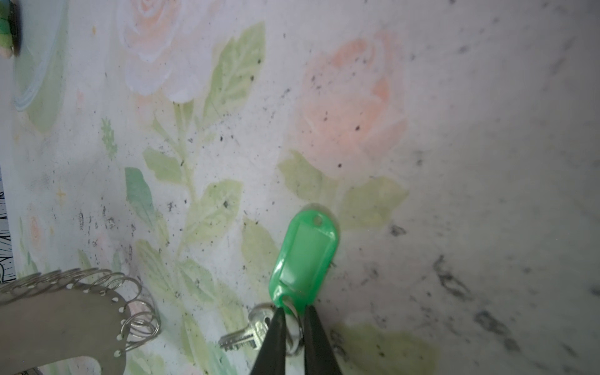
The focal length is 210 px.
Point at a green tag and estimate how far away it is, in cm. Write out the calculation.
Location: (309, 246)
Opposite edges: (290, 298), (321, 212)
Size in the image = sqrt((321 - 290)^2 + (298 - 212)^2) = 91 px
Actual size: about 4.0 cm
Distance from the camera = focal length * actual size / size in the image = 210 * 4.0 / 91 = 9.2 cm
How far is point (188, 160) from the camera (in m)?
0.130
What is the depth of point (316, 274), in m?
0.091
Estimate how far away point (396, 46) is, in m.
0.072
